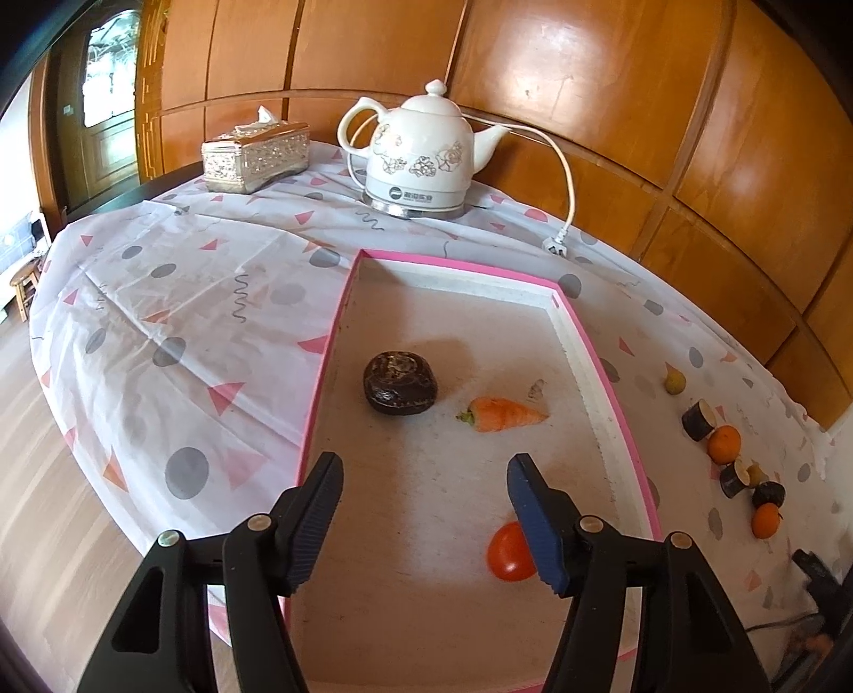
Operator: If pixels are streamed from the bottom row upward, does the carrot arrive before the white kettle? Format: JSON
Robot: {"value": "yes"}
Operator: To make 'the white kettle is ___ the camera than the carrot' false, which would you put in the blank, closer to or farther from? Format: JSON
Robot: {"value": "closer to"}
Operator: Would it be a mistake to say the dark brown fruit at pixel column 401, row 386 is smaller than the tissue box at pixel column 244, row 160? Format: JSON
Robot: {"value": "no"}
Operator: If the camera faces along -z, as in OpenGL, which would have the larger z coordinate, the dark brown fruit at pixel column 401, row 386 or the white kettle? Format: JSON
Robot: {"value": "the dark brown fruit"}
